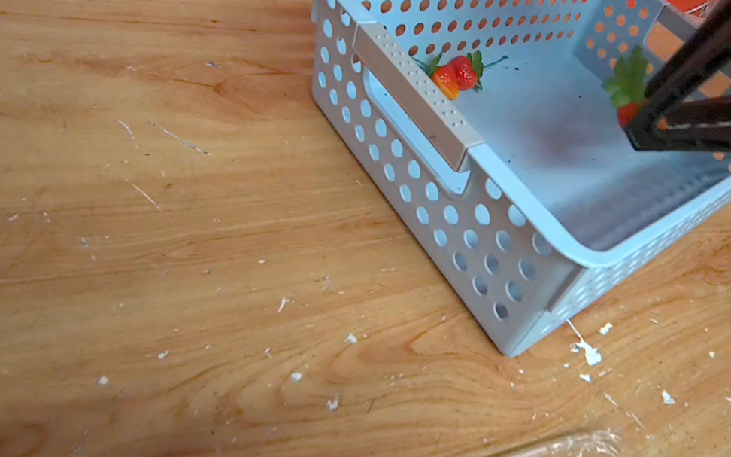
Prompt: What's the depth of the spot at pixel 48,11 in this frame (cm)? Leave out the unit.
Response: 32.4

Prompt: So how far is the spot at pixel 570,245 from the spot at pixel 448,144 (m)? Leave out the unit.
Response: 0.062

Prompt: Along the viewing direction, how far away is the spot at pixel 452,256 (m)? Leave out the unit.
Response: 0.236

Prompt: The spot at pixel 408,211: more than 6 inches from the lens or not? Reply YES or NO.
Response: YES

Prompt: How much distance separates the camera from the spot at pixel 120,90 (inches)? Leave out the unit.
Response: 11.6

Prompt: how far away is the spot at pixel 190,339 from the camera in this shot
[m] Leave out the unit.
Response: 0.216

